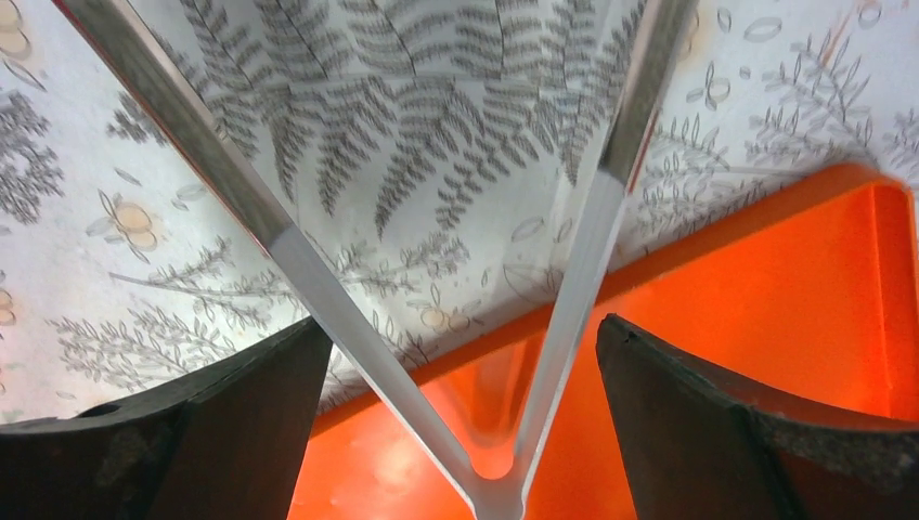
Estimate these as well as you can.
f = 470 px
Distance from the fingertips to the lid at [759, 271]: 0.120 m.
